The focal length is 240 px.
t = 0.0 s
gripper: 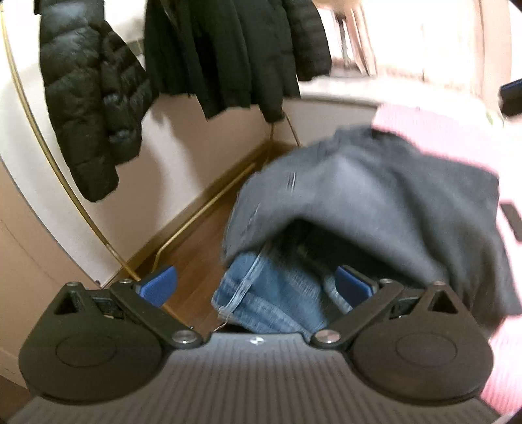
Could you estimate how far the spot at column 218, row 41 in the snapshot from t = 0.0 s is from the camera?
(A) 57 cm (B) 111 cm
A
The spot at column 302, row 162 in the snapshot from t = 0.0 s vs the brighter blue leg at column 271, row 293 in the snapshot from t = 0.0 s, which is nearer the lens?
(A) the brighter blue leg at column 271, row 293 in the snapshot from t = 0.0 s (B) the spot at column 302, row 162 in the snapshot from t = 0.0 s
A
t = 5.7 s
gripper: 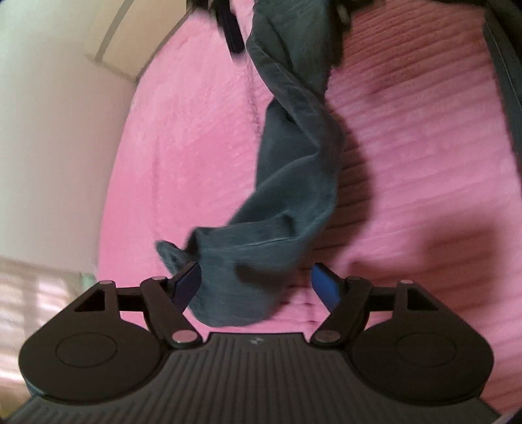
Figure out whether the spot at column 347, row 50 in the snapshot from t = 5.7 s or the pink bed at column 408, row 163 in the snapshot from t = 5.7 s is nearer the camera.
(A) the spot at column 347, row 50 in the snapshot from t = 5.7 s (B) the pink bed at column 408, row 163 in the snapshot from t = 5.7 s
B
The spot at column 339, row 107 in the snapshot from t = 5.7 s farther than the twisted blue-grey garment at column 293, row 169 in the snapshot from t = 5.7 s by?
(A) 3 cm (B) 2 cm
A
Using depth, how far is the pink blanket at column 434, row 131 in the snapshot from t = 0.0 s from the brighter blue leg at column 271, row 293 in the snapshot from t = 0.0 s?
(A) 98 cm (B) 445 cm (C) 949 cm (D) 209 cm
A
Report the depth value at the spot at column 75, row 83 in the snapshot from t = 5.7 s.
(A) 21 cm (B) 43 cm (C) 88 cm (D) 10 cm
C
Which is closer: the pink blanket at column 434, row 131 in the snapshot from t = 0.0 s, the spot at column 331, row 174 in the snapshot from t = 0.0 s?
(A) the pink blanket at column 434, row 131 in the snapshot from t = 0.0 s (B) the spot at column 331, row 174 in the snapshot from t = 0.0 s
B
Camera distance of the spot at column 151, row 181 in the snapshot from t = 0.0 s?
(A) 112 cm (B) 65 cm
A
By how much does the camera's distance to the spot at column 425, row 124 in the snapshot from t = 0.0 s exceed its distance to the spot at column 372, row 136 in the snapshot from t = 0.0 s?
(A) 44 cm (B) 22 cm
A
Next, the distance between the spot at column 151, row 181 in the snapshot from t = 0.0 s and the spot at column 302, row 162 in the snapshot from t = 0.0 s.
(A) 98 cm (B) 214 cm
A
